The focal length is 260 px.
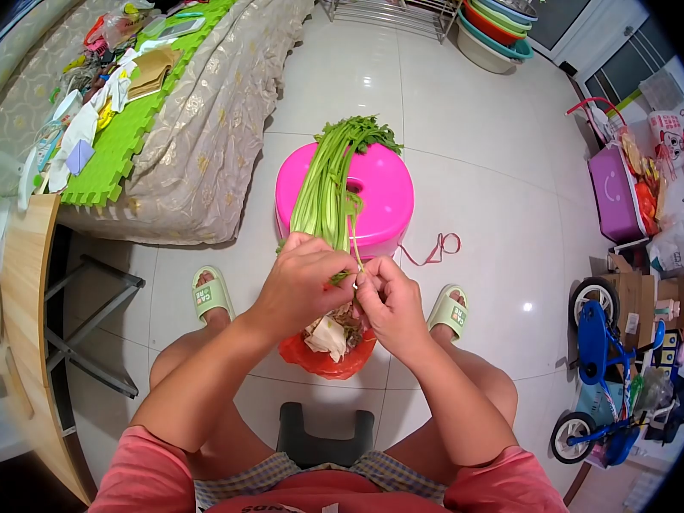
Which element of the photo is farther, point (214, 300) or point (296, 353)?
point (214, 300)

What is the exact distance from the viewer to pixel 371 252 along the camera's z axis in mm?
595

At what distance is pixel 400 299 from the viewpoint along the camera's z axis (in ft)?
0.822

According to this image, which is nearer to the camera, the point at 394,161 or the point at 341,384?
the point at 394,161

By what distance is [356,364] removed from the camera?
55.2 centimetres

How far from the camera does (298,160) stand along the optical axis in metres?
0.531

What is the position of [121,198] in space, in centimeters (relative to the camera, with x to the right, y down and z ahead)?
(-41.6, -11.0, 35.8)

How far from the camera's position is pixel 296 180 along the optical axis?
1.711 feet

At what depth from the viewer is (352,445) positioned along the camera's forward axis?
54.8cm

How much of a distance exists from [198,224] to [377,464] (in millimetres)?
586

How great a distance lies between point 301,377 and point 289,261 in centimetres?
59.7

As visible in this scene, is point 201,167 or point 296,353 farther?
point 296,353

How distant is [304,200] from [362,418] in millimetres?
643

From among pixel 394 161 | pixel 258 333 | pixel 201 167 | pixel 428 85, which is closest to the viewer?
pixel 258 333

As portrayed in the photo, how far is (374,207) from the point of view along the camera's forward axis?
52.8 cm

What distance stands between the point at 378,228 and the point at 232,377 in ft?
1.287

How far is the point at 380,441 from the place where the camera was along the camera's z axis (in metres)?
0.692

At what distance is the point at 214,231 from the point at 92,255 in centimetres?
69.2

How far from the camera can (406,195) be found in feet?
1.768

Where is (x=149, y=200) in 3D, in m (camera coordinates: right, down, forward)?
(-0.351, -0.103, 0.378)

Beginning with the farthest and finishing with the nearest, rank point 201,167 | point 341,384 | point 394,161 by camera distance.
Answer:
point 341,384 > point 394,161 > point 201,167

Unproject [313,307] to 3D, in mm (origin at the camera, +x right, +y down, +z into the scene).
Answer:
(-27, 48, 246)

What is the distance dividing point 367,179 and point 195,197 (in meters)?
0.353
